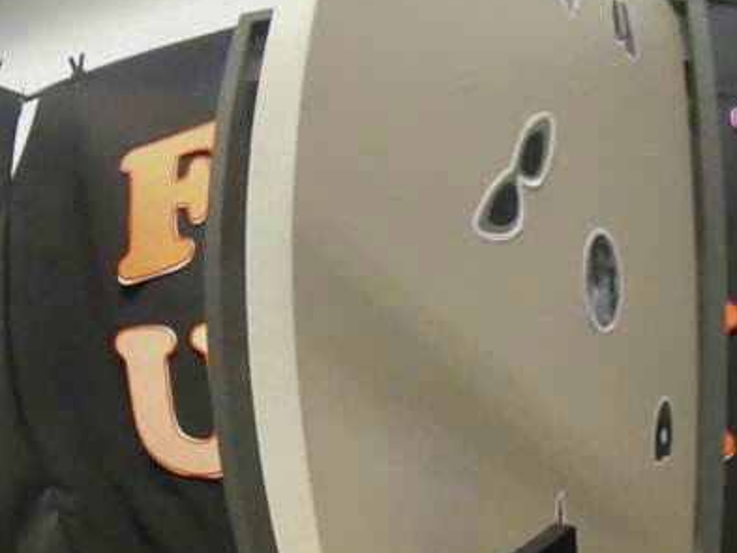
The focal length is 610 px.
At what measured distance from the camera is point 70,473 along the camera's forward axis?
98.2 centimetres

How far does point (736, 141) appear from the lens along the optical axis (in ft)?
2.59

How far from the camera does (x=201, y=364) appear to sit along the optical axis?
3.099 feet

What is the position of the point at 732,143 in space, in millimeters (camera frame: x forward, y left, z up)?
(792, -514, 257)

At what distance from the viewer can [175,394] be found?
0.96m

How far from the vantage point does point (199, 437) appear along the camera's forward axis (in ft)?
3.06

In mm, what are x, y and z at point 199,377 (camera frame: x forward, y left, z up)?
(943, 273, -165)

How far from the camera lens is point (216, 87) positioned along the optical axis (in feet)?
3.48

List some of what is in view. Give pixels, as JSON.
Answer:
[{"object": "door", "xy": [437, 325]}]

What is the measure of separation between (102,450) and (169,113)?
0.68 m

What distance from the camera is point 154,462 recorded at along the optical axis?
3.146 feet

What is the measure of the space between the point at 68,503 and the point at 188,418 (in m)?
0.33

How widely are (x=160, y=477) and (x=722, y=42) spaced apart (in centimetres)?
121.8

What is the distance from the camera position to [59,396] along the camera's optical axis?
1.02m
